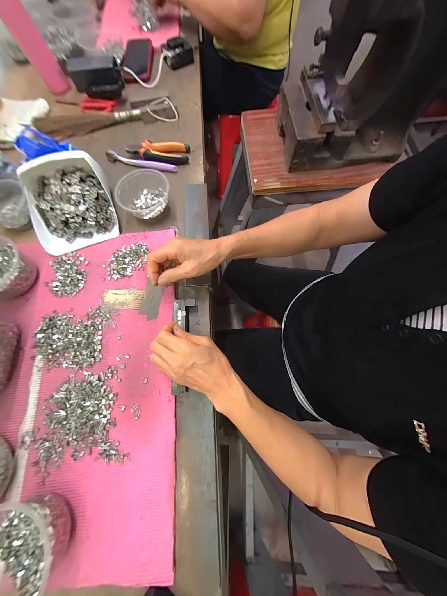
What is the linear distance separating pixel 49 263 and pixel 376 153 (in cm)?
77.8

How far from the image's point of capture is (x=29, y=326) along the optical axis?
13.68 inches

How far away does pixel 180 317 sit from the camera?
0.323 m

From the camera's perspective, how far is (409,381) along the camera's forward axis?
17.9 centimetres

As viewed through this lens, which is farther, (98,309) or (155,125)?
(155,125)

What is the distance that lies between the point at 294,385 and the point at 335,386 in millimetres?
159

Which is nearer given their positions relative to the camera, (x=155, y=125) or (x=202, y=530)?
(x=202, y=530)

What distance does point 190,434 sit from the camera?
30.0 centimetres

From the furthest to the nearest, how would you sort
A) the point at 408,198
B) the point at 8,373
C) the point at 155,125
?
the point at 155,125 > the point at 8,373 > the point at 408,198

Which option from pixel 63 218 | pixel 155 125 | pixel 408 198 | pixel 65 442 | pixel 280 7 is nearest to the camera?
pixel 408 198

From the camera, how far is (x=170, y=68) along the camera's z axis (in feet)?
1.936

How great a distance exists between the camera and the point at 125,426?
0.967 ft

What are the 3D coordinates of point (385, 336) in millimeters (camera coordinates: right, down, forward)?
(176, 42, 208)

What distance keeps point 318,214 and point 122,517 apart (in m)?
0.538

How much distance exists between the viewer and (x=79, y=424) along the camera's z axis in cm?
29.3

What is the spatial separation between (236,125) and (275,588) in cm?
171.0

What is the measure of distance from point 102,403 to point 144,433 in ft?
0.269

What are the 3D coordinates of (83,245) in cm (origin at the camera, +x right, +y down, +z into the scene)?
(-28.7, -10.9, 39.5)

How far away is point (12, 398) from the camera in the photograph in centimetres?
31.2

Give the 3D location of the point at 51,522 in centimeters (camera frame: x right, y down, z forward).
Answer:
(-20.7, 27.0, 23.2)

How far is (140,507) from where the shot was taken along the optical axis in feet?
0.872

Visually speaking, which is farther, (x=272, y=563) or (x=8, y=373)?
(x=272, y=563)

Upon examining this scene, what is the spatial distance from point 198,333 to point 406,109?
2.082ft
